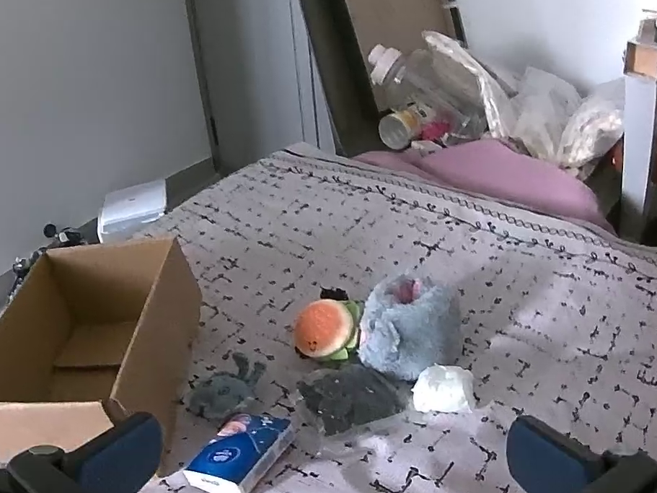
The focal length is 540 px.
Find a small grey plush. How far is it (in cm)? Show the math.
Position in the image: (223, 393)
Edges: (197, 415), (260, 362)
Span in the image = sqrt((260 - 197)^2 + (415 - 362)^2) = 82 px
Real span ≈ 7.1 cm
Depth = focal length * real span / span in the image = 540 * 7.1 / 82 = 46.8 cm
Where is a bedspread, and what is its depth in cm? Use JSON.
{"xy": [632, 348], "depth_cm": 43.6}
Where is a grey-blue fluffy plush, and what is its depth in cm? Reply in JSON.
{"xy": [411, 318], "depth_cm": 41.9}
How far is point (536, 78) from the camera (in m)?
0.83
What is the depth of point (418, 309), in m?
0.42
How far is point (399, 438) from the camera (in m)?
0.38
